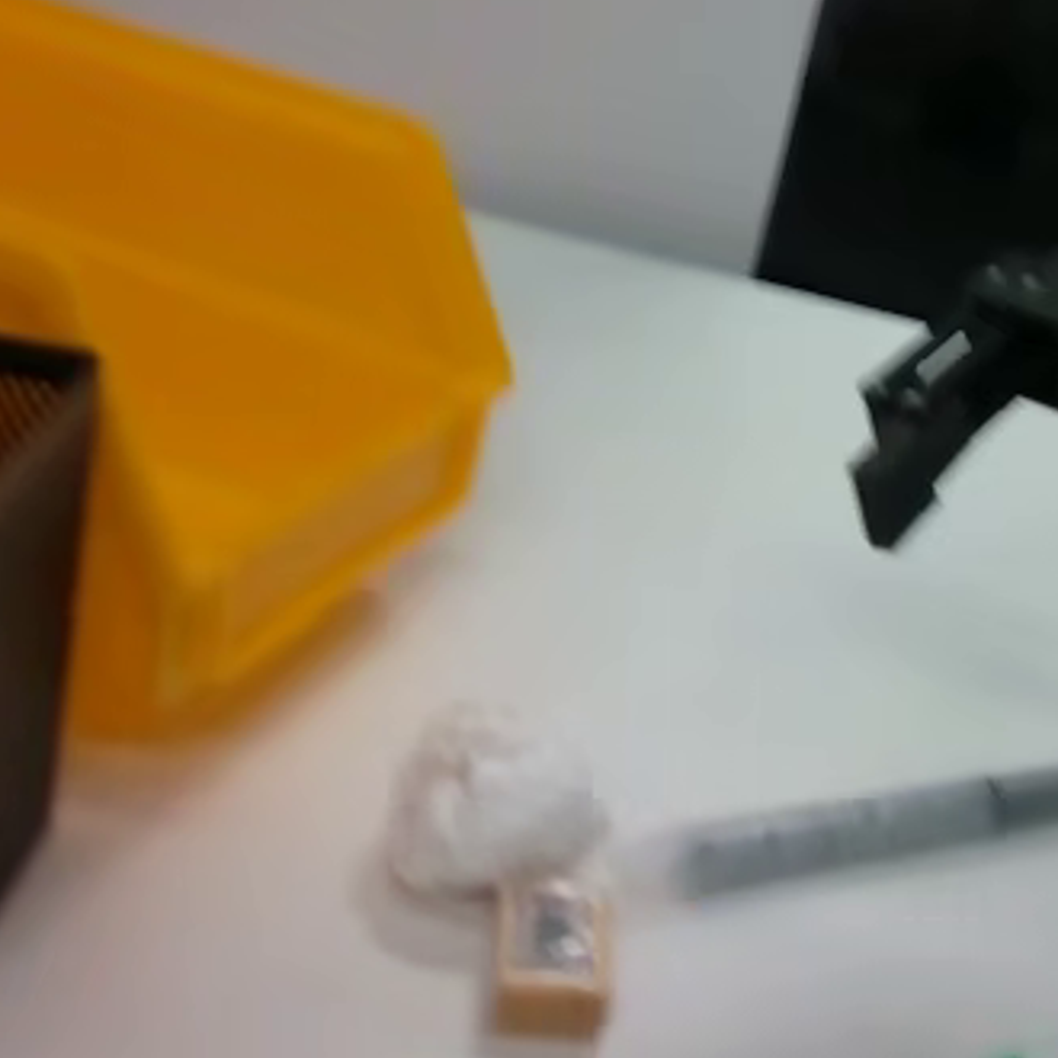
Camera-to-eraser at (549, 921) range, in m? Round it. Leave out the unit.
0.44
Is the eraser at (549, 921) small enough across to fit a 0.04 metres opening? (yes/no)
Yes.
